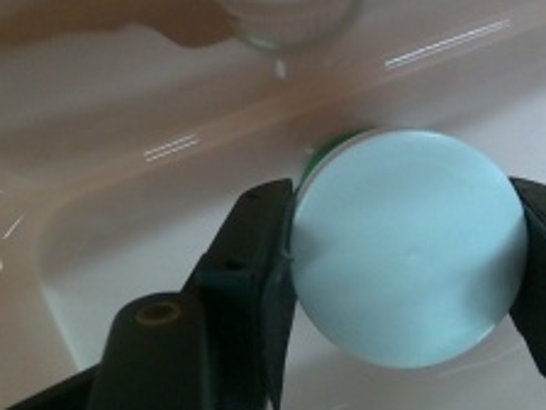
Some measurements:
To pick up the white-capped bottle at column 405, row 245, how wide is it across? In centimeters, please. I'd put it at 4.0 centimeters.
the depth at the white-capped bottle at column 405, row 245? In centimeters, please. About 8.9 centimeters.
